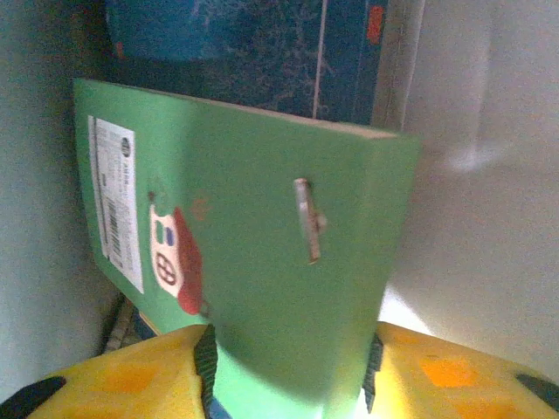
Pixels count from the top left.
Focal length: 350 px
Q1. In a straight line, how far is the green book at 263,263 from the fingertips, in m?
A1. 0.026

